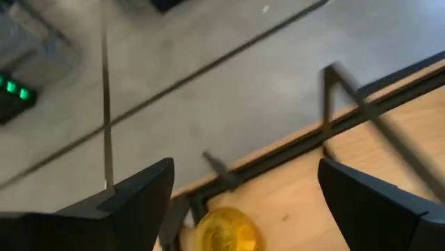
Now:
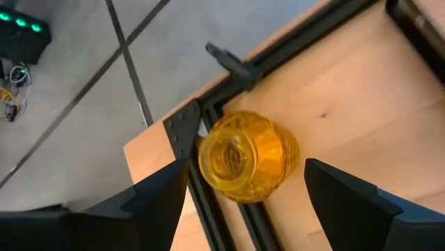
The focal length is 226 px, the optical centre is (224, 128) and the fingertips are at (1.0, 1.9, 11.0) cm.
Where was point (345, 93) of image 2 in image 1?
[299, 204]
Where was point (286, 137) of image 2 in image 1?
[257, 232]
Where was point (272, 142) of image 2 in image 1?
[248, 235]
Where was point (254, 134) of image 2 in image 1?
[236, 226]
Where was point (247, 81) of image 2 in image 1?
[231, 185]
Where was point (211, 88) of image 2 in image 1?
[201, 186]
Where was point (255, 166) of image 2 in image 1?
out of view
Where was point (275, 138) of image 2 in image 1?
[250, 232]
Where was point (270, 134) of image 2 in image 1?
[247, 228]
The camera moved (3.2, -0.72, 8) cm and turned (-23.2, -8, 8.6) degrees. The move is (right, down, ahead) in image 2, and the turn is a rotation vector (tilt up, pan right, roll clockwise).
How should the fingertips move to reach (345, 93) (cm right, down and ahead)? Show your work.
Same point in image 1: (299, 204)
Lens distortion: small
Corrected for the turn = (299, 204) rotated by (23.2, 8, -8.6) degrees = (336, 97)
Disparity in x = 336 − 345 = -9 px, too small to triangulate
Depth ≈ 21.0 cm
Right of the camera ≈ 11.4 cm
Down from the camera ≈ -3.2 cm
Offset = (right, down, depth) − fingertips = (11.4, -3.2, 21.0) − (1.0, 1.9, 11.0) = (10.4, -5.1, 10.0) cm
Is that point where the fingertips would close? no
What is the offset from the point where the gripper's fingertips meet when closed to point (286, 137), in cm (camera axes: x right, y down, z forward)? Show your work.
Same point in image 1: (257, 232)
Lens distortion: small
Corrected for the turn = (257, 232) rotated by (23.2, 8, -8.6) degrees = (294, 128)
Disparity in y = 128 − 137 = -9 px, too small to triangulate
Depth ≈ 19.8 cm
Right of the camera = (x − centre x) × depth / focal length = (286 − 224) × 19.8 / 226 = 5.4 cm
Down from the camera = (y − centre y) × depth / focal length = (137 − 128) × 19.8 / 226 = 0.8 cm
Offset = (right, down, depth) − fingertips = (5.4, 0.8, 19.8) − (1.0, 1.9, 11.0) = (4.4, -1.1, 8.8) cm
Is that point where the fingertips would close? no
